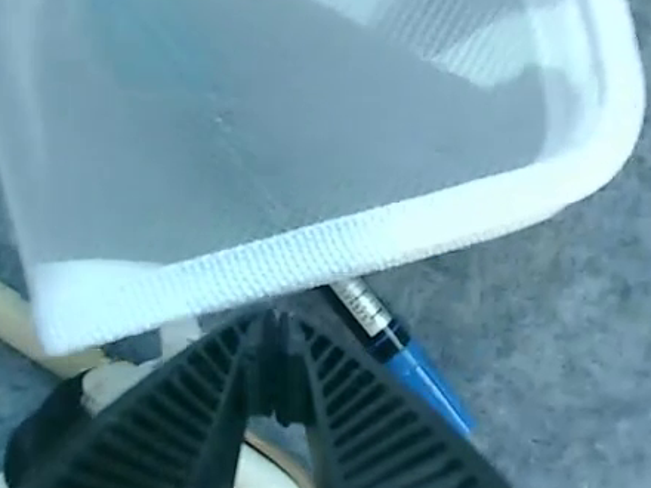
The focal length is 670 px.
The spot at (500, 56) — depth?
[A] 6 inches
[B] 9 inches

A

Could you work out the distance between the spot at (620, 308) and the spot at (447, 135)?
[A] 3 inches
[B] 2 inches

B

Need depth of the spot at (213, 487) from the camera.
[A] 8 inches
[B] 4 inches

B

Estimate the real-world distance between the spot at (611, 432) and the spot at (511, 470). Round it.

1 inch

Where along the depth axis is the blue pen seen at (416, 368), counting from the camera?
[A] 11 inches
[B] 6 inches
[C] 3 inches
[D] 21 inches

B

From this vantage point, how far off is the spot at (447, 135)?
[A] 6 inches
[B] 11 inches

A

Determine the distance from the spot at (213, 487) to the blue pen seen at (416, 368).
[A] 1 inch
[B] 3 inches
[C] 2 inches
[D] 5 inches

B

